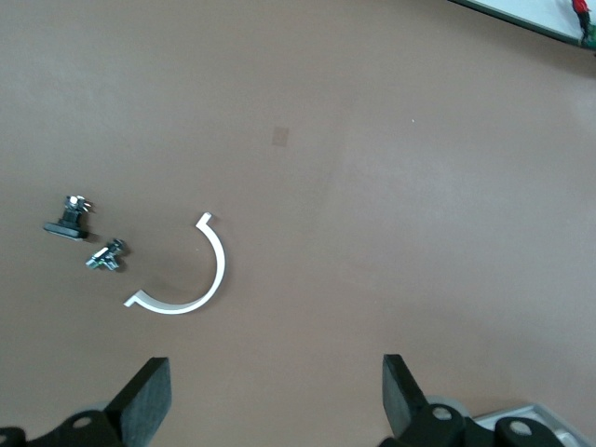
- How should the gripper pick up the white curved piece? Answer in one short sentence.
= Grip it gently across its narrow band near the middle of the curve, so that it doesn't bend or slip.
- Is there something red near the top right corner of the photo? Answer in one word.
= Yes
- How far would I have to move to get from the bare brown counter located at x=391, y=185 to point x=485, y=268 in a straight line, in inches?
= 8.6
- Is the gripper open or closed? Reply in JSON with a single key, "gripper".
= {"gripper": "open"}
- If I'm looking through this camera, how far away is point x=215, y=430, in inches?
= 24.1
